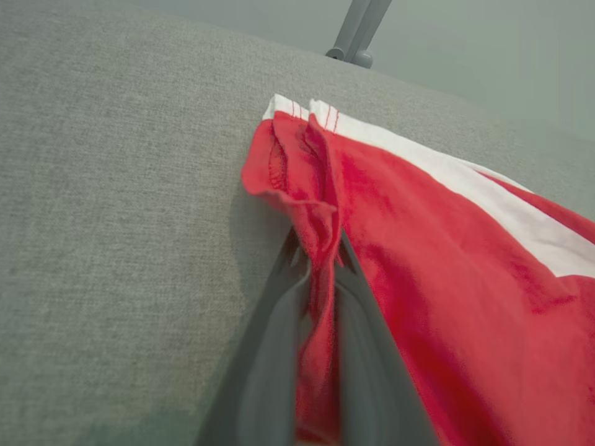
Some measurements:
range to the spot at <80, 187> (inches): 4.9
closest to lens, the spot at <550, 383> or the spot at <387, 111>: spot at <550, 383>
the spot at <20, 88> distance to camera (inches): 5.5
